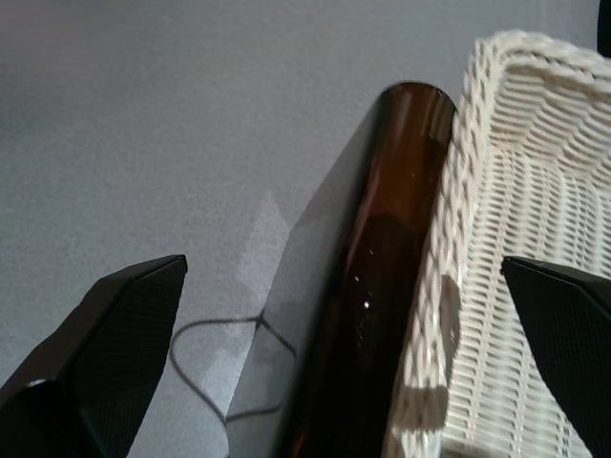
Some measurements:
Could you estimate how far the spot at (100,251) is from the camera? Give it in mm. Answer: Its depth is about 556 mm.
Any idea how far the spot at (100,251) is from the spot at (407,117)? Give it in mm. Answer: My estimate is 502 mm.
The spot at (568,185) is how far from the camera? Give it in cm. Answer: About 23.2 cm from the camera.
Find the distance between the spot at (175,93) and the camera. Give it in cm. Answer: That's 65.7 cm.
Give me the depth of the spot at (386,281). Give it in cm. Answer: It's roughly 18.8 cm from the lens.
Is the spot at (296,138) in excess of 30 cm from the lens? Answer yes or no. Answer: yes
